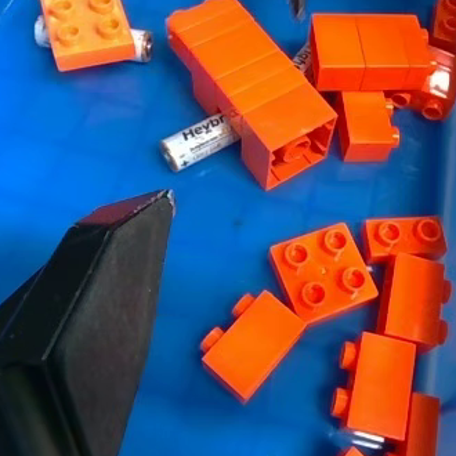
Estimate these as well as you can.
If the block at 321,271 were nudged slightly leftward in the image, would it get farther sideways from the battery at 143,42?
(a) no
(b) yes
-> a
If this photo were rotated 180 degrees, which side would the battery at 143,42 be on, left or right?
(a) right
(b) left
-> a
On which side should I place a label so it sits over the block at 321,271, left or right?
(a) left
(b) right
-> b
